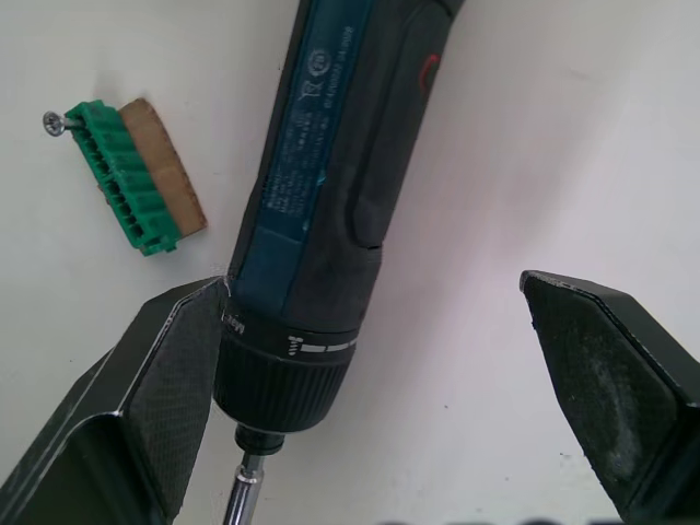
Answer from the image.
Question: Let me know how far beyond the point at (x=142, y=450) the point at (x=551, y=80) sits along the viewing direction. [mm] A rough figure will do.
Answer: 64 millimeters.

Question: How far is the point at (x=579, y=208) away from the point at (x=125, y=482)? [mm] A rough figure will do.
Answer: 134 millimeters.

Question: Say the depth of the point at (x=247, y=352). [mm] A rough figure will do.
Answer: 119 millimeters.

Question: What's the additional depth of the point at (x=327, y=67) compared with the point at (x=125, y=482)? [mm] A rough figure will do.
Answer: 44 millimeters.

